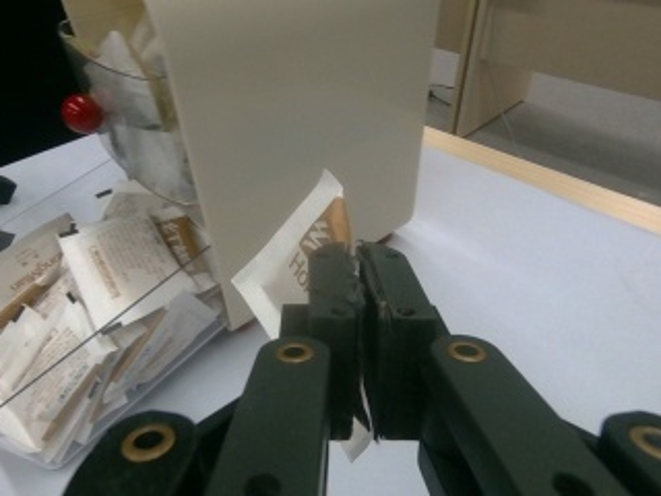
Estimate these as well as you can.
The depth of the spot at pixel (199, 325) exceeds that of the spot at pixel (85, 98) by 3.4 centimeters.
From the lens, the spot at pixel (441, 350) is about 7.1 centimeters away.
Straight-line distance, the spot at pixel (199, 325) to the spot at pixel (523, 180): 31.9 centimeters.
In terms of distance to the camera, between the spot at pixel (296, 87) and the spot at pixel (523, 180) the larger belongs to the spot at pixel (523, 180).
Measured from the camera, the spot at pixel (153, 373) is 22.6 centimeters away.
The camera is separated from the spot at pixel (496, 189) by 38.6 centimeters.
